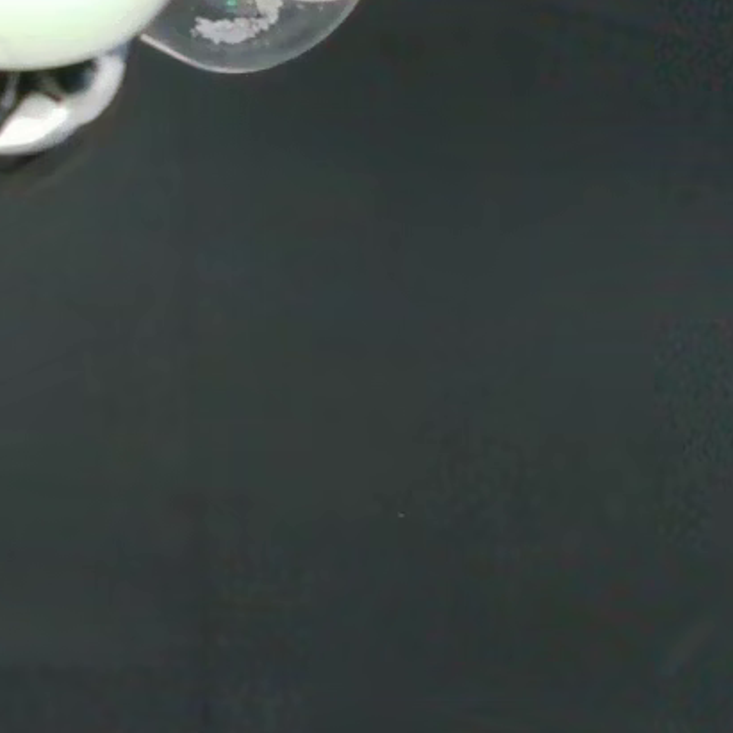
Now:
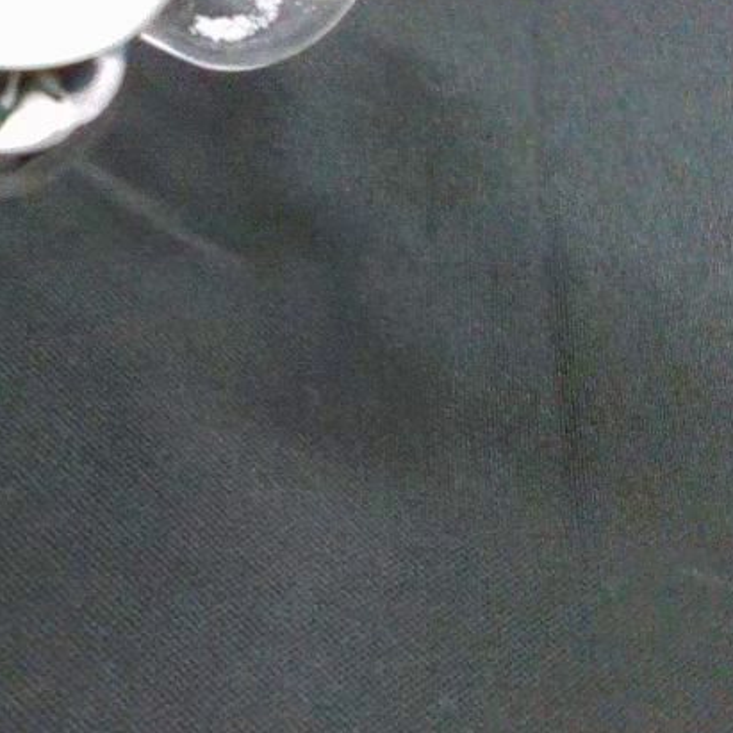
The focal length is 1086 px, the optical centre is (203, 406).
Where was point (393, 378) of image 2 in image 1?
[130, 411]
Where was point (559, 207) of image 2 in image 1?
[199, 338]
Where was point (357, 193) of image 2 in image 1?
[115, 346]
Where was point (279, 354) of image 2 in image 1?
[87, 407]
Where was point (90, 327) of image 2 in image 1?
[19, 406]
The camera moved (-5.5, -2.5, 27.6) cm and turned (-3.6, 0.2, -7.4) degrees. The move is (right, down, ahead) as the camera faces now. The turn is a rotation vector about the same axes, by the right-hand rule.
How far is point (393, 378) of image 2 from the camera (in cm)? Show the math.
Match in image 1: (130, 411)
Lens distortion: small
Corrected for the turn = (130, 411) rotated by (3.6, -0.2, 7.4) degrees = (130, 333)
Disparity in x = 130 − 393 = -263 px
Pixels from centre = 130 − 203 = -73 px
Depth = (focal length × move right − pixels from centre × move ahead) ÷ disparity = (1086 × (-5.5) − (-73) × 27.6) ÷ (-263) = (-5973 − (-2014.8)) ÷ (-263) = -3958.2 ÷ (-263) = 15.1 cm
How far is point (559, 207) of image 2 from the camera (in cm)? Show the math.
Match in image 1: (199, 338)
Lens distortion: small
Corrected for the turn = (199, 338) rotated by (3.6, -0.2, 7.4) degrees = (208, 269)
Disparity in x = 208 − 559 = -351 px
Pixels from centre = 208 − 203 = 5 px
Depth = (focal length × move right − pixels from centre × move ahead) ÷ disparity = (1086 × (-5.5) − 5 × 27.6) ÷ (-351) = (-5973 − 138) ÷ (-351) = -6111 ÷ (-351) = 17.4 cm
